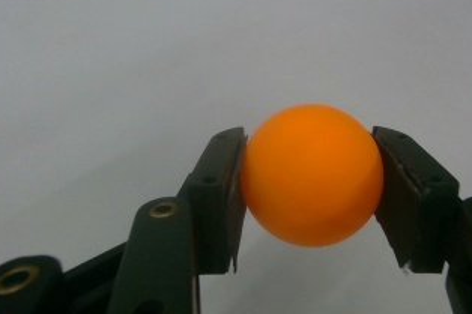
the orange ball at <313, 163> aperture needed	3.5 cm.
the orange ball at <313, 163> depth from viewpoint	6.9 cm.
